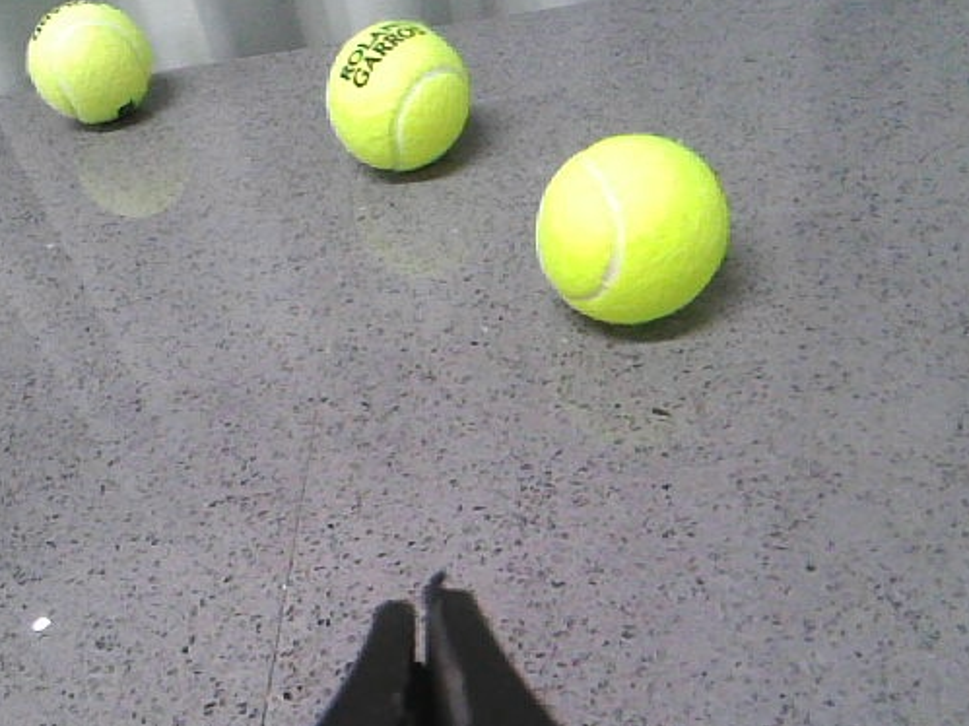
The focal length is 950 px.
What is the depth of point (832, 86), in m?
0.462
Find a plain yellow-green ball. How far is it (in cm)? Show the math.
Position in the image: (634, 216)
Edge pixels: (536, 229), (729, 229)
Apparent span = 729 − 536 = 193 px
Real span ≈ 6.6 cm
Distance = focal length × real span / apparent span = 950 × 6.6 / 193 = 32.5 cm
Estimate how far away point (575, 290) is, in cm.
34.0
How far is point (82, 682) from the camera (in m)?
0.286
